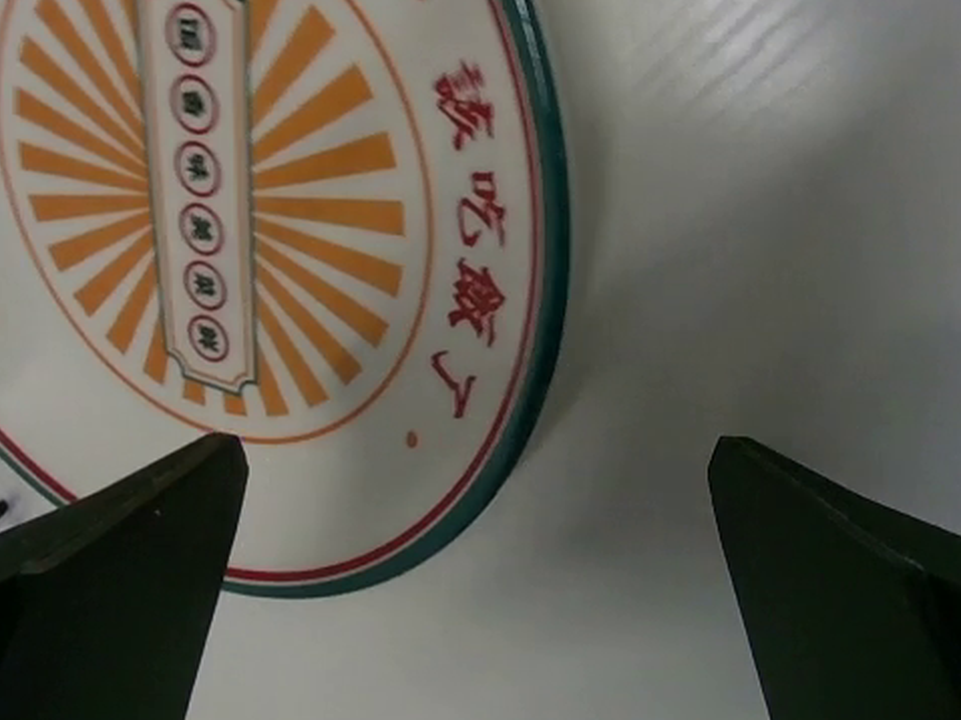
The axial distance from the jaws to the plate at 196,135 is 7 cm.
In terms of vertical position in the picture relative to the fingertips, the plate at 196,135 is further up.
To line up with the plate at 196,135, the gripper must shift left.
